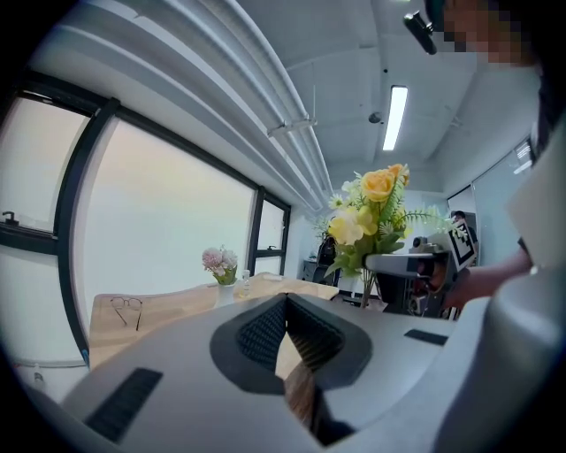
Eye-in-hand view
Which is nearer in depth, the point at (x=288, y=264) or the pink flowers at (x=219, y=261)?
The pink flowers at (x=219, y=261).
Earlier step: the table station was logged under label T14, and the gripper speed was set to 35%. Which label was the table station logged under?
Label T14
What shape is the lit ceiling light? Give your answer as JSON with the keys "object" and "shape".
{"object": "ceiling light", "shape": "long rectangle"}
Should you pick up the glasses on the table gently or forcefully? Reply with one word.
Gently
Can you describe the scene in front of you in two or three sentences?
I'm looking into a bright room with large windows on the left, pipes along the upper wall and a lit strip light on the ceiling. A wooden table holds a pair of glasses and some flowers in a white vase. On the right, a bouquet of yellow and orange flowers is being held near a gripper, with a person close by.
